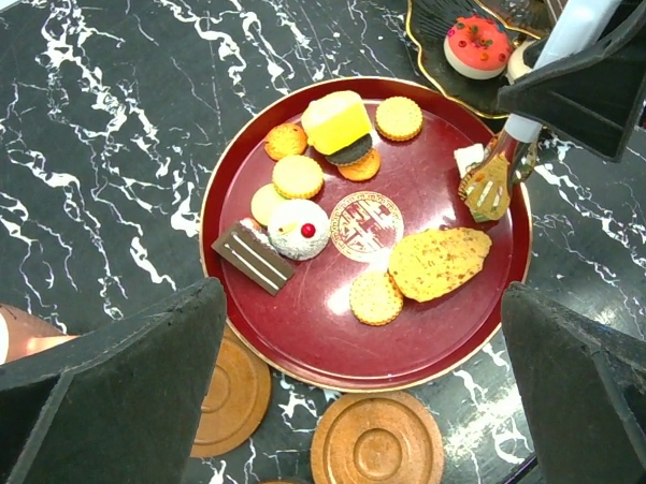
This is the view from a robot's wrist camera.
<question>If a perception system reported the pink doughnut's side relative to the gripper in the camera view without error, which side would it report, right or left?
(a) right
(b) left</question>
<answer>(a) right</answer>
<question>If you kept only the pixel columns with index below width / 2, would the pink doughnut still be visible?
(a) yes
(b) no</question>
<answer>(b) no</answer>
